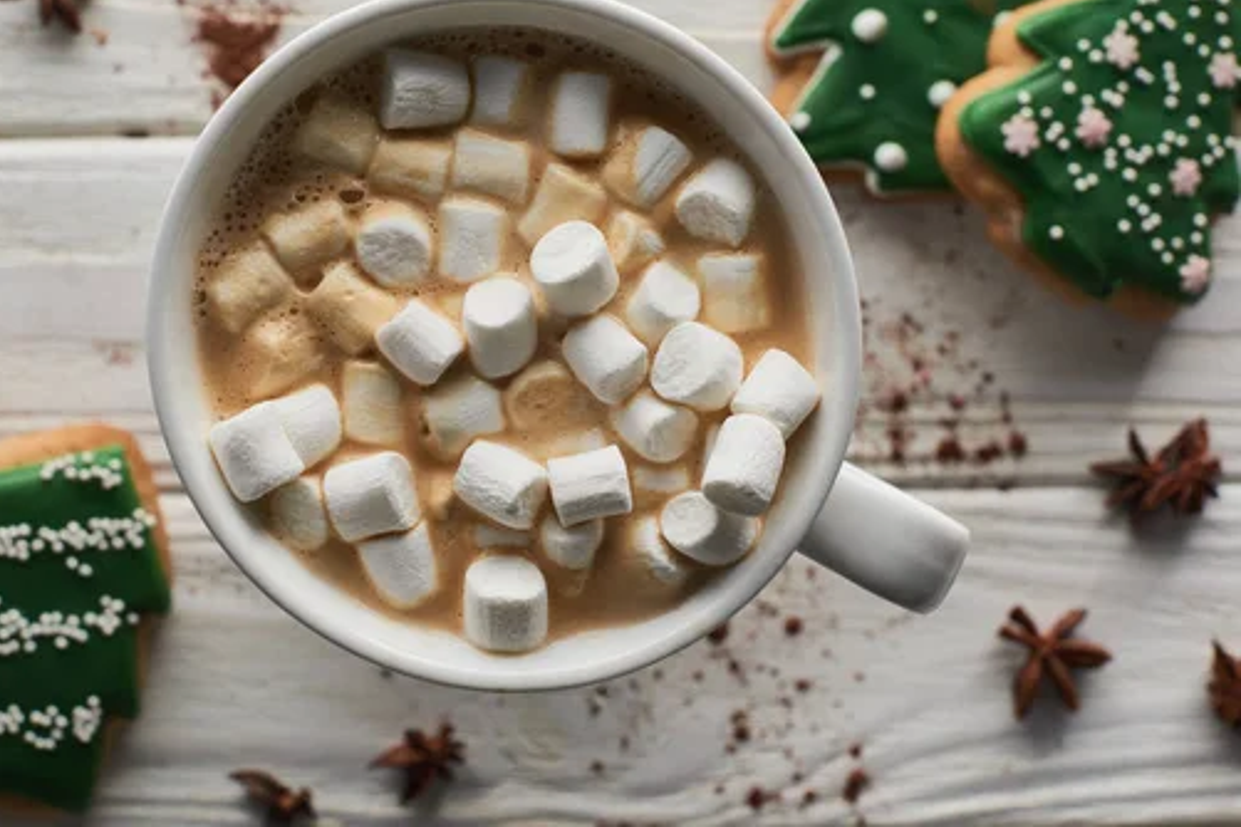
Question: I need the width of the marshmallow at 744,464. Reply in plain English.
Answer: It measures about 1.3 cm.

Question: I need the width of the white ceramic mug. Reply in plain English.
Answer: It measures about 9.7 cm.

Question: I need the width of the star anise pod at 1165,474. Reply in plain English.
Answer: It measures about 2.0 cm.

